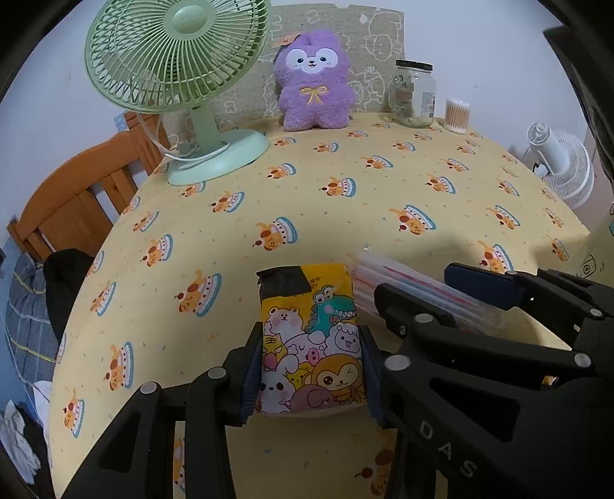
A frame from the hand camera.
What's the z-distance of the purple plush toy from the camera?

The purple plush toy sits about 29.6 cm away.

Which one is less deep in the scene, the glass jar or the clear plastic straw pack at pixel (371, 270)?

The clear plastic straw pack is in front.

